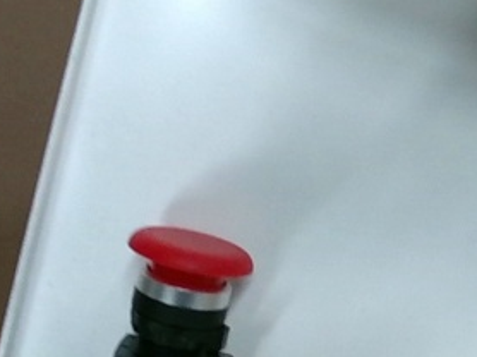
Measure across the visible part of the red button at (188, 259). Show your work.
Real size ≈ 3.8 cm
Edges: (131, 246), (249, 273)
Size in the image = √((249 - 131)² + (273 - 246)²) = 121 px
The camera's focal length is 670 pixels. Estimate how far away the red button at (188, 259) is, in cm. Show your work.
Distance from the camera = focal length × real size / size in the image = 670 × 3.8 / 121 = 21.0 cm
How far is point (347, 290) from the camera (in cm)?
24.1
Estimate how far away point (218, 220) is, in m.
0.235
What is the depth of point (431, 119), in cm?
23.5
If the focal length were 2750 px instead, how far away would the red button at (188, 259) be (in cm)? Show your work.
Distance from the camera = focal length × real size / size in the image = 2750 × 3.8 / 121 = 86.4 cm
